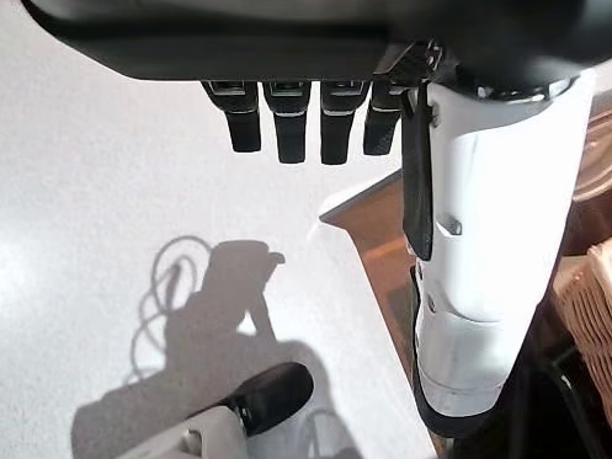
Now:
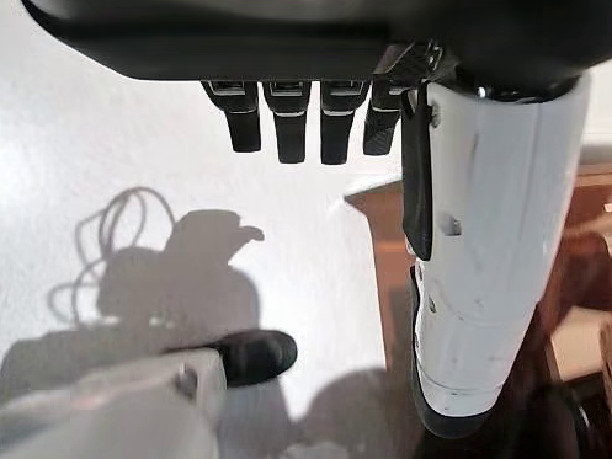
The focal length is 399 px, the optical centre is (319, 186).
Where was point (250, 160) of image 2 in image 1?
[222, 211]
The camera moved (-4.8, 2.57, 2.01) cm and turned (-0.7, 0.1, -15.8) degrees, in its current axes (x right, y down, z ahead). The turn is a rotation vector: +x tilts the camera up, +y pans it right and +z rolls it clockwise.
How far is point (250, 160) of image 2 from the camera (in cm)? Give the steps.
In image 1: (222, 211)
Lens distortion: small
With the camera's turn undone = (222, 211) rotated by (0.7, -0.1, 15.8) degrees = (219, 179)
Disparity in x = 219 - 250 = -31 px
Pixels from centre = 219 - 319 = -100 px
Depth = (focal length * move right - pixels from centre * move ahead) / disparity = (399 * (-4.8) - (-100) * 2.01) / (-31) = (-1915.2 - (-201)) / (-31) = -1714.2 / (-31) = 55.3 cm
